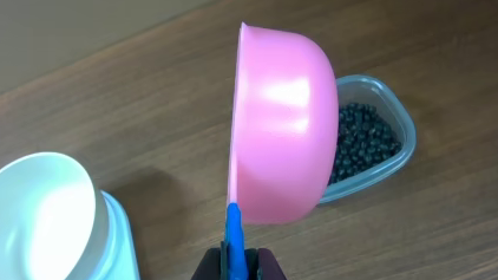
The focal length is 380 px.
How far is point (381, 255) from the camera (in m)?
0.39
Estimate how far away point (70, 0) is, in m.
0.56
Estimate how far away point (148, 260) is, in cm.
44.7
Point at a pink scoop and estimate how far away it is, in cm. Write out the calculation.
Position in the image: (284, 127)
Edges: (232, 122), (337, 129)
Apparent size = √((337 - 232)² + (129 - 122)²) = 105 px
Real size ≈ 3.1 cm
Distance from the camera = focal length × real size / apparent size = 380 × 3.1 / 105 = 11.2 cm
